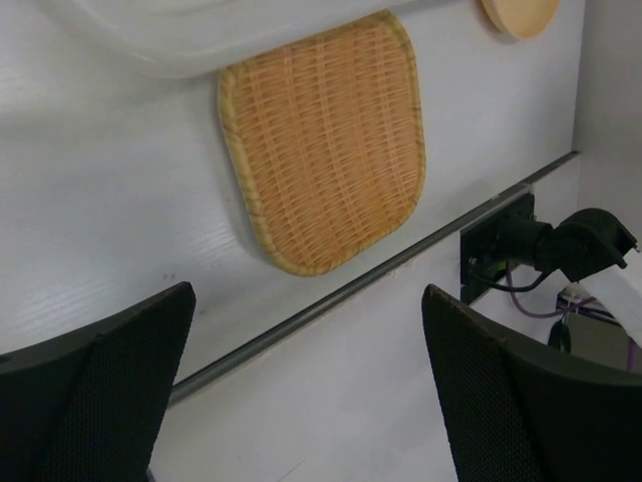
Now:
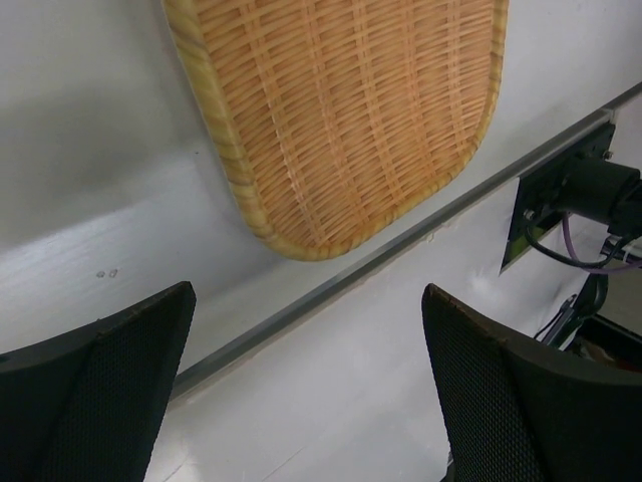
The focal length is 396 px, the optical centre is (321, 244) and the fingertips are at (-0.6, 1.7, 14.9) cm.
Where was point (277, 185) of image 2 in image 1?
[279, 220]
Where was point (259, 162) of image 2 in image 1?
[268, 204]
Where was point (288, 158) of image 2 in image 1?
[285, 204]
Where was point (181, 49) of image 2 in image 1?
[227, 137]
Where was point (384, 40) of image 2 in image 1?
[343, 134]
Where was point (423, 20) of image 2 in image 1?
[368, 122]
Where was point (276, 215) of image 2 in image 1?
[278, 240]
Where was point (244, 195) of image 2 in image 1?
[259, 222]
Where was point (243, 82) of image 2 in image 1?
[259, 156]
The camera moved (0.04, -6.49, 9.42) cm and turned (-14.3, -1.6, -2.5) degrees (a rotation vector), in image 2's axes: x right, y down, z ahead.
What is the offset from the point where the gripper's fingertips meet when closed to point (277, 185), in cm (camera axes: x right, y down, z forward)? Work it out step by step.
Match in image 1: (279, 220)
Lens distortion: small
Corrected for the turn = (279, 220) rotated by (14.3, 1.6, 2.5) degrees = (292, 116)
Disparity in y = 116 - 185 = -69 px
Pixels from centre = 116 - 244 = -128 px
Depth = (focal length * move down - pixels from centre * move ahead) / disparity = (396 * (-6.49) - (-128) * 9.42) / (-69) = (-2570.04 - (-1205.76)) / (-69) = -1364.28 / (-69) = 19.8 cm
Right of the camera = (x - centre x) * depth / focal length = (277 - 321) * 19.8 / 396 = -2.2 cm
Down from the camera = (y - centre y) * depth / focal length = (185 - 244) * 19.8 / 396 = -3.0 cm
From the fingertips = (right, down, depth) - fingertips = (-2.2, -3.0, 19.8) - (-0.6, 1.7, 14.9) = (-1.6, -4.7, 4.9) cm
Would closing now pinch that exact spot? no
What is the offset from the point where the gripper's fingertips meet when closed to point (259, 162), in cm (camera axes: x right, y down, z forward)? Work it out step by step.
Match in image 1: (268, 204)
Lens distortion: small
Corrected for the turn = (268, 204) rotated by (14.3, 1.6, 2.5) degrees = (281, 97)
Disparity in y = 97 - 162 = -65 px
Pixels from centre = 97 - 244 = -147 px
Depth = (focal length * move down - pixels from centre * move ahead) / disparity = (396 * (-6.49) - (-147) * 9.42) / (-65) = (-2570.04 - (-1384.74)) / (-65) = -1185.3 / (-65) = 18.2 cm
Right of the camera = (x - centre x) * depth / focal length = (259 - 321) * 18.2 / 396 = -2.8 cm
Down from the camera = (y - centre y) * depth / focal length = (162 - 244) * 18.2 / 396 = -3.8 cm
From the fingertips = (right, down, depth) - fingertips = (-2.8, -3.8, 18.2) - (-0.6, 1.7, 14.9) = (-2.2, -5.5, 3.3) cm
Would closing now pinch that exact spot? no
